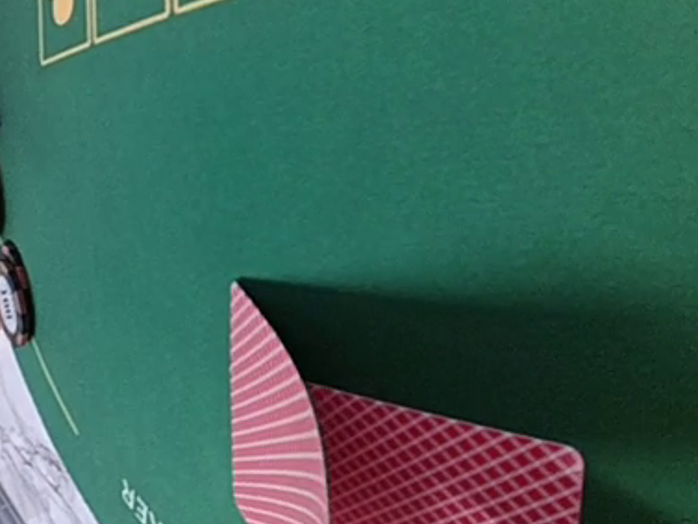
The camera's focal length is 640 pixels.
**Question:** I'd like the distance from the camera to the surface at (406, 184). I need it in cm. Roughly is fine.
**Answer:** 11 centimetres

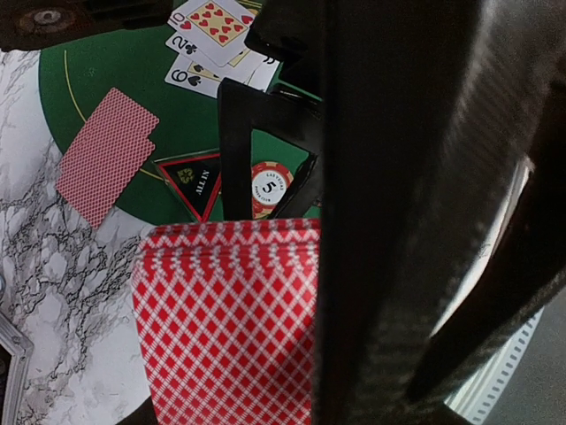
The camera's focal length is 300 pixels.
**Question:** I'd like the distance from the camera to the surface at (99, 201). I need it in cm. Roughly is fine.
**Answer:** 22 centimetres

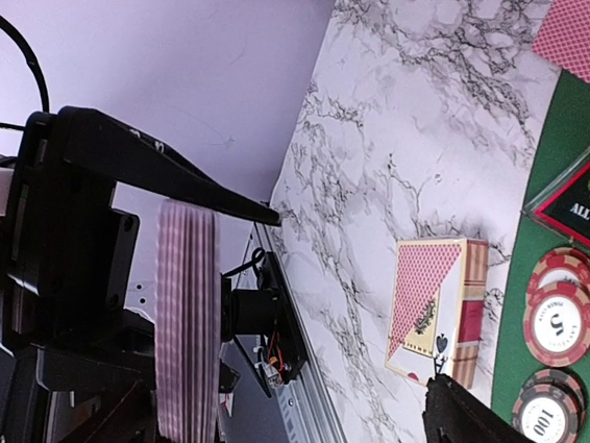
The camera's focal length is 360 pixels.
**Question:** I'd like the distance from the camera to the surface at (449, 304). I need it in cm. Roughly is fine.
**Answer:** 19 centimetres

